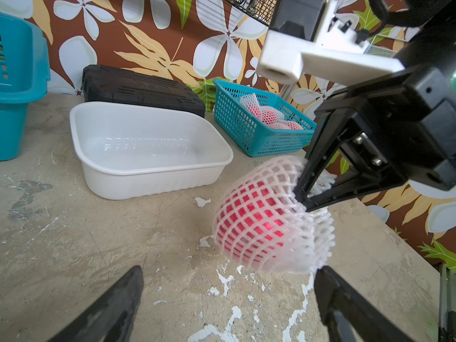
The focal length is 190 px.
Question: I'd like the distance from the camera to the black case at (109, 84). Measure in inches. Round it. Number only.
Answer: 14

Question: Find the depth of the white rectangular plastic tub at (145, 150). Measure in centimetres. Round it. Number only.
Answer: 37

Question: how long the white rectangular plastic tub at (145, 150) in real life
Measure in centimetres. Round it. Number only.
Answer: 25

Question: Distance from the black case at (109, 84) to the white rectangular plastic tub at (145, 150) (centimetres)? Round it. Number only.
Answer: 13

